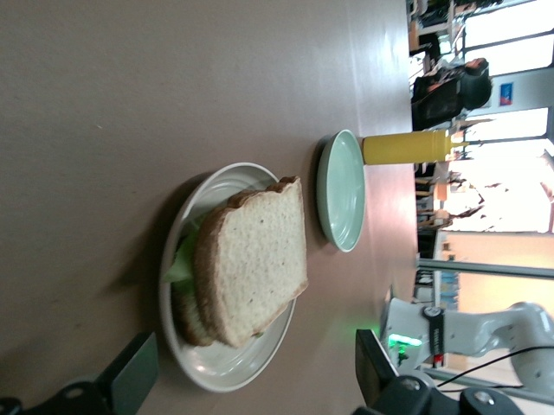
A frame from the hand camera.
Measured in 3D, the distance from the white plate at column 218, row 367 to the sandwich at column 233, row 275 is 11.4 centimetres.
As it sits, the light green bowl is 2.7 centimetres tall.
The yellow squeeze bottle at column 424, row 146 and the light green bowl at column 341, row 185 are 19.4 centimetres apart.
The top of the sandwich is 6.3 centimetres above the tabletop.
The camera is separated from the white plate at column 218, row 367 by 28.5 centimetres.
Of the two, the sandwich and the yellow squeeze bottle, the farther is the yellow squeeze bottle.
